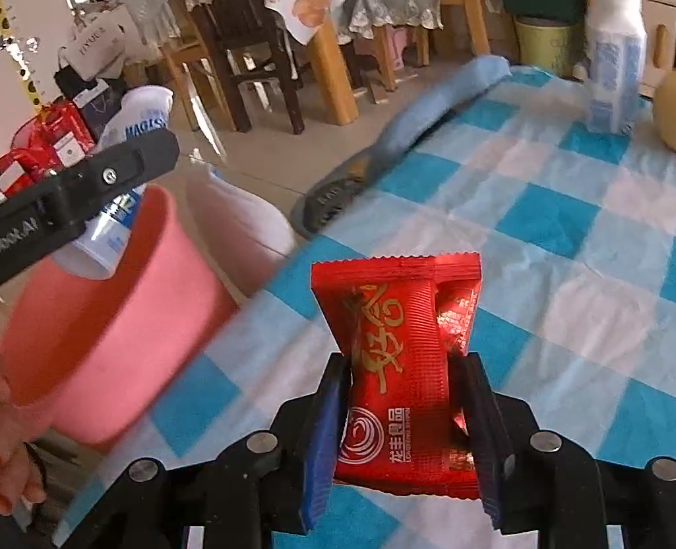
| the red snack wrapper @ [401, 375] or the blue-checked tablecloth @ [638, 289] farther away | blue-checked tablecloth |
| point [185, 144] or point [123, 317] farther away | point [185, 144] |
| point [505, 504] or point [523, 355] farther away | point [523, 355] |
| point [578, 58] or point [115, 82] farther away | point [115, 82] |
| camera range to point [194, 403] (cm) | 22.3 |
